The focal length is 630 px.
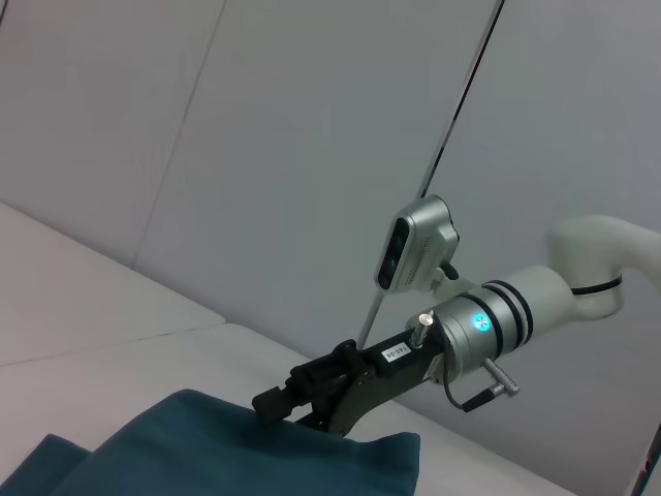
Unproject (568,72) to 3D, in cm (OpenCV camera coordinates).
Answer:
(30.6, -22.4, 79.3)

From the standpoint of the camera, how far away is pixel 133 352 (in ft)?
2.156

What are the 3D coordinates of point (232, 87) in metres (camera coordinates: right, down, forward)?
(-0.133, -0.244, 0.932)

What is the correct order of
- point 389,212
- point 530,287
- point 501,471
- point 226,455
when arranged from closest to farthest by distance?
1. point 226,455
2. point 530,287
3. point 501,471
4. point 389,212

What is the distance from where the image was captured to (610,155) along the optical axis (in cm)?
77.9

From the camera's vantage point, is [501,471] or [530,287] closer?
[530,287]

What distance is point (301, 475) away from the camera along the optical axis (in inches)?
18.36

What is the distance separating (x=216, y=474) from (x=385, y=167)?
0.527m

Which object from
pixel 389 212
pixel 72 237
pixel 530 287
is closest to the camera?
pixel 530 287

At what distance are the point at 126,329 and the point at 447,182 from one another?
44.5cm

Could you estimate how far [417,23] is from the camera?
84.8 centimetres

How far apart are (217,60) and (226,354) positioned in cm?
45.0

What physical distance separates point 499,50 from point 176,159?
488 millimetres

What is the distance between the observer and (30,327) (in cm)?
62.3

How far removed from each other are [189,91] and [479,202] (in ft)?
1.514

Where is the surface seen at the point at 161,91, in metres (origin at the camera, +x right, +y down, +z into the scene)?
(-0.247, -0.246, 0.968)

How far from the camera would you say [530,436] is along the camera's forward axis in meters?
0.805

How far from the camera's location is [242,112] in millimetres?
928

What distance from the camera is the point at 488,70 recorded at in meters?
0.821

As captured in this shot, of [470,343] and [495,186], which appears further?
[495,186]

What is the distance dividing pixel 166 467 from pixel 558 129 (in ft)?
2.041

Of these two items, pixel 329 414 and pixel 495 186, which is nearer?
pixel 329 414

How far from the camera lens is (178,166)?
959 millimetres
